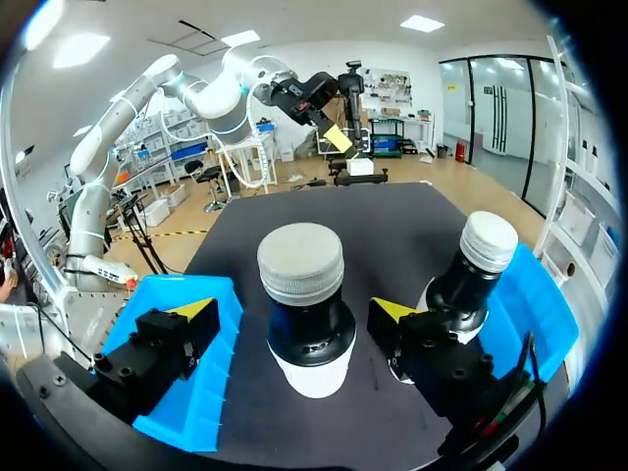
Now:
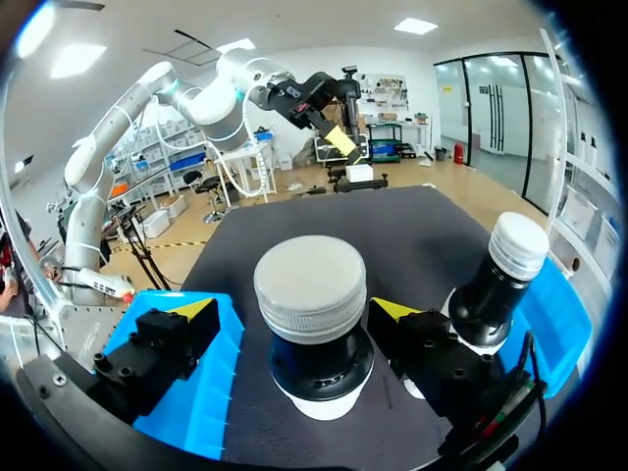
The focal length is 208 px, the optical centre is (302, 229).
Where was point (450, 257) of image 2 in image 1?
[442, 252]
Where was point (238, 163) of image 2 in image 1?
[240, 153]
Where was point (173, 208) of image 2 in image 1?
[173, 197]
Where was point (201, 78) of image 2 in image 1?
[205, 69]
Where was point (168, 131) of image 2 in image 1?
[170, 121]
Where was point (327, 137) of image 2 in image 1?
[325, 135]
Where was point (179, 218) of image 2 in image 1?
[179, 207]
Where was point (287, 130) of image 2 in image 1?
[289, 122]
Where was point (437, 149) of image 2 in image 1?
[438, 146]
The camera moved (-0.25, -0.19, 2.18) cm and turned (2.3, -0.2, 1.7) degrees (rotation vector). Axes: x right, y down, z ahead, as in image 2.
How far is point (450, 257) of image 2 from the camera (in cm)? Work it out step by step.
Same point in image 1: (442, 252)
Lens distortion: too large to triangulate
Estimated depth ≈ 31.5 cm
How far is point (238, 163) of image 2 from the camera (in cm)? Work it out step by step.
Same point in image 1: (240, 153)
Lens distortion: too large to triangulate
Estimated depth ≈ 262.5 cm
